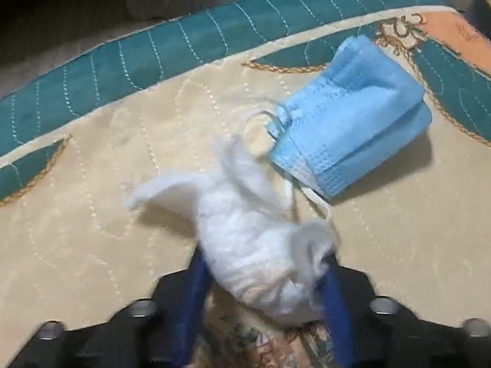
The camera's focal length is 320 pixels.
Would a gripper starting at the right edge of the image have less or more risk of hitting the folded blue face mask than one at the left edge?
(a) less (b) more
(b) more
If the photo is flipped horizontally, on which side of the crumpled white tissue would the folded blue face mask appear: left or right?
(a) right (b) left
(b) left
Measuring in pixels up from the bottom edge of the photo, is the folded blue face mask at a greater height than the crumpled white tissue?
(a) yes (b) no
(a) yes
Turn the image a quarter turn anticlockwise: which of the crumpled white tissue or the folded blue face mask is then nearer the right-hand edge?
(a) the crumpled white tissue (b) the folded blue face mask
(a) the crumpled white tissue
